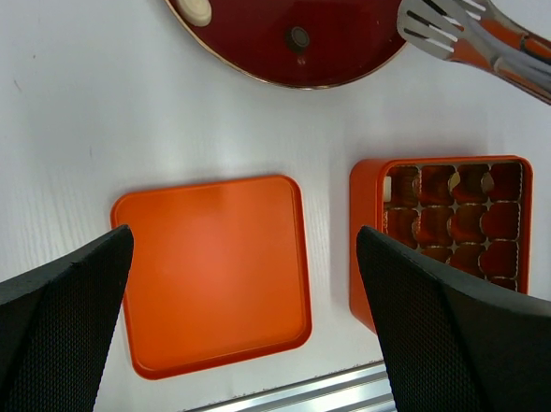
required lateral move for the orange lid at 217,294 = left
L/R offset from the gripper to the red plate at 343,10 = right by 9.9 cm
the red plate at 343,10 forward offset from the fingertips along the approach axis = 29.8 cm
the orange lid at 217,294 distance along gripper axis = 7.4 cm
